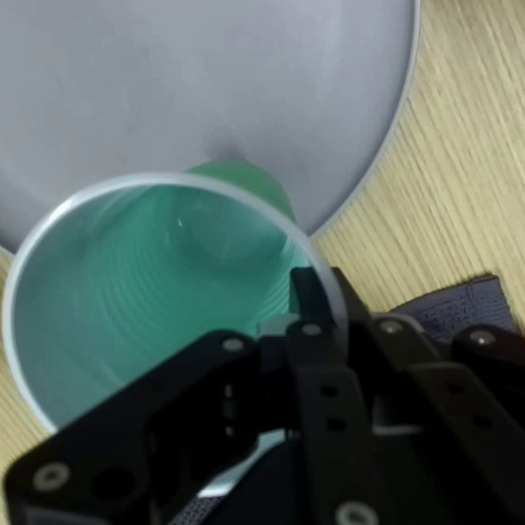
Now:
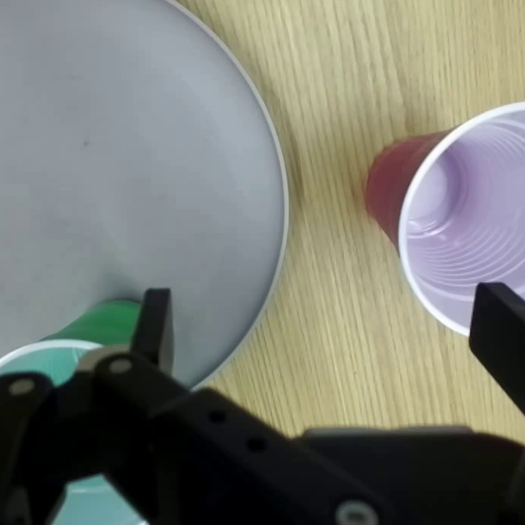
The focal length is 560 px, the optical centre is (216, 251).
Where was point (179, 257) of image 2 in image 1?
[288, 55]
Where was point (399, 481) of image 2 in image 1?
on the gripper
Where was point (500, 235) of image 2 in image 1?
out of view
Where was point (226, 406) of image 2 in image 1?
on the gripper
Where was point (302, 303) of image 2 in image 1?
[455, 78]
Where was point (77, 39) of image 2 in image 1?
out of view
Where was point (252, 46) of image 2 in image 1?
out of view
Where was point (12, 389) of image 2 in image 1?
on the gripper
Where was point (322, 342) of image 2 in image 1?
[491, 123]
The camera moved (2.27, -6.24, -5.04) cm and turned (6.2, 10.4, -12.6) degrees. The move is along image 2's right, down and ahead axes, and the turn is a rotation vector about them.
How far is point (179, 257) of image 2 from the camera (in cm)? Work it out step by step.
Same point in image 1: (288, 55)
Lens distortion: small
Corrected for the turn = (288, 55) rotated by (-6.2, -10.4, 12.6) degrees = (219, 131)
Disparity in y = 131 - 257 = -126 px
Pixels from centre = 131 - 251 = -120 px
Depth = (focal length × move down - pixels from centre × move ahead) / disparity = (560 × (-6.24) - (-120) × (-5.04)) / (-126) = (-3494.4 - 604.8) / (-126) = -4099.2 / (-126) = 32.5 cm
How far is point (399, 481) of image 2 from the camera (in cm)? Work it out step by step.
Same point in image 1: it moves with the camera, so can't triangulate
Depth ≈ 8.5 cm
